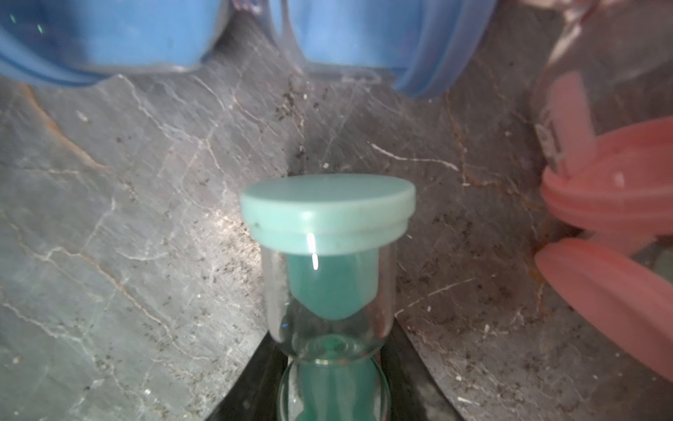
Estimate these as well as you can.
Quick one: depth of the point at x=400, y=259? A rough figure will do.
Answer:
Close to 4 in.
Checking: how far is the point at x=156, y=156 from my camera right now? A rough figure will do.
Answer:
Approximately 3 in.
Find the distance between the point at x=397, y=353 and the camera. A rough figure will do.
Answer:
Depth: 3 in.
